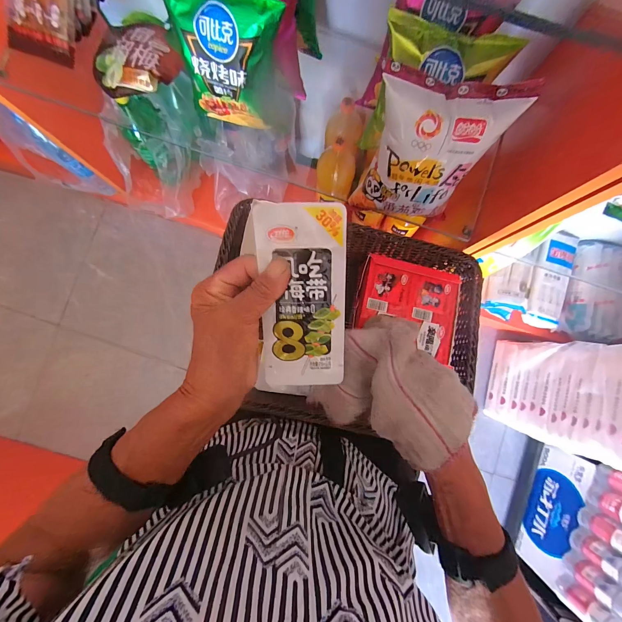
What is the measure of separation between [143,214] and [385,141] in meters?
0.907

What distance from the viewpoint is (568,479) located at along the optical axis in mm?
806

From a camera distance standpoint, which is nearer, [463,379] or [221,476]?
[221,476]

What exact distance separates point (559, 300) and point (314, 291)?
92.9 centimetres

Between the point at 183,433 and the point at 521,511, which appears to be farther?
the point at 521,511

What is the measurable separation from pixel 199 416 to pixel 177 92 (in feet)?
2.642

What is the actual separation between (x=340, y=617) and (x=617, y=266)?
1053mm

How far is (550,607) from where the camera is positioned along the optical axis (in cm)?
75.2

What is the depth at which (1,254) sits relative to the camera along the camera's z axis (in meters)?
1.043

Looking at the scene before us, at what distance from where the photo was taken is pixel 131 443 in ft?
0.756

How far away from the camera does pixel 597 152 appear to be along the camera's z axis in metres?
0.320

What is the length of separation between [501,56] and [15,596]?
651mm

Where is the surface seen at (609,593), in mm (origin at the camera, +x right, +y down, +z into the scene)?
(645, 612, 649)

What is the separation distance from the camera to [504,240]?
1.450 ft

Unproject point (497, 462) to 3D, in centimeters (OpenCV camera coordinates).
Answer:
(59.7, 48.6, 96.3)

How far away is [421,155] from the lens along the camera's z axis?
0.368 m

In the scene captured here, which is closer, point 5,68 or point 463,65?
point 463,65

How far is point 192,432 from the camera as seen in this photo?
9.26 inches

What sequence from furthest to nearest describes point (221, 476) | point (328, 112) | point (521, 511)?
point (521, 511)
point (328, 112)
point (221, 476)

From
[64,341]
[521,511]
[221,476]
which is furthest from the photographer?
[64,341]

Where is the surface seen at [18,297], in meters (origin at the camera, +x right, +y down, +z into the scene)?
(-1.035, -0.047, 1.062)

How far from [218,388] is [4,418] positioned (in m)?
1.460

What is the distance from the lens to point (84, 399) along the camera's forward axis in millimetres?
1000
